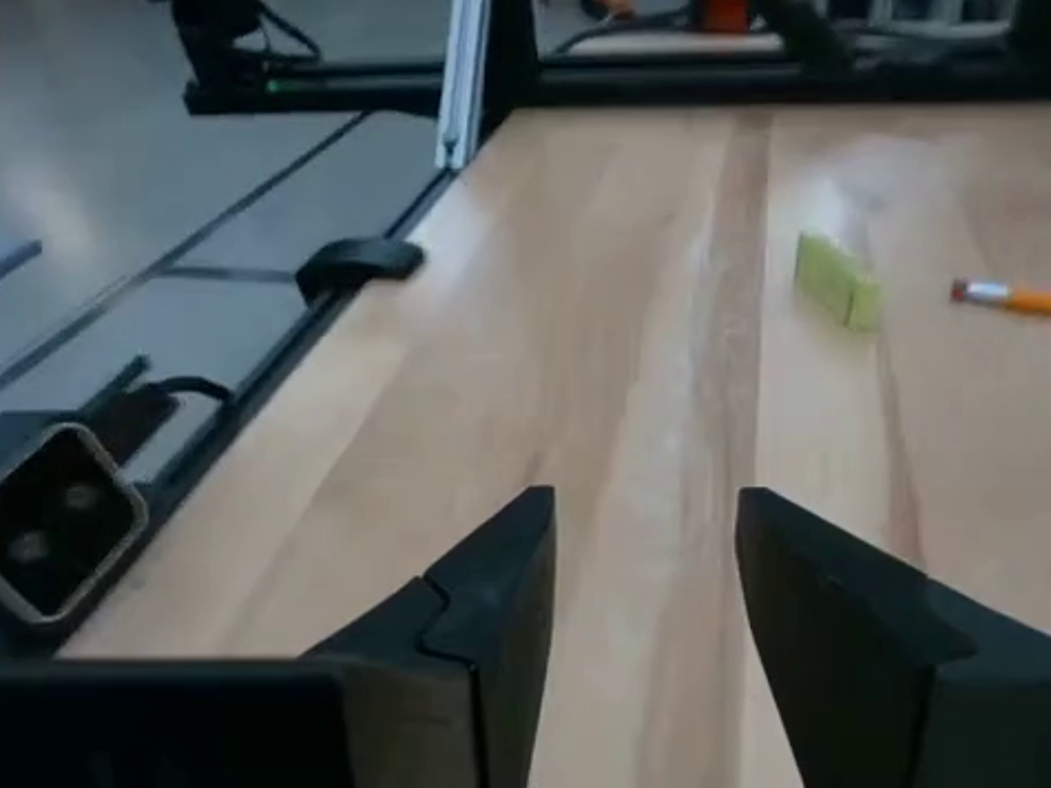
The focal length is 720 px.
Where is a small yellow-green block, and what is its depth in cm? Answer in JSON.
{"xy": [835, 280], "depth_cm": 28.5}
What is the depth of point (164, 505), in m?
0.234
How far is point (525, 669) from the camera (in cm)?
7.9
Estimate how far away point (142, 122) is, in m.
3.188
